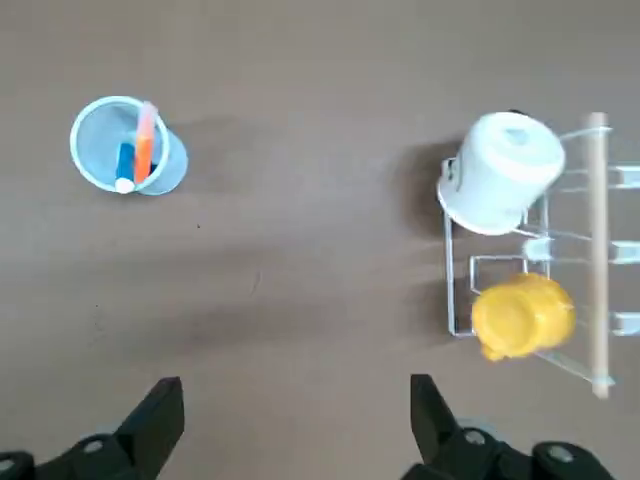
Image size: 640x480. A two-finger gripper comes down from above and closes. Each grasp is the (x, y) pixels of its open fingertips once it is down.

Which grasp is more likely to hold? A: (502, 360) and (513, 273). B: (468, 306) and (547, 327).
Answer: A

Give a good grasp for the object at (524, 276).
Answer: [[531, 270], [532, 361]]

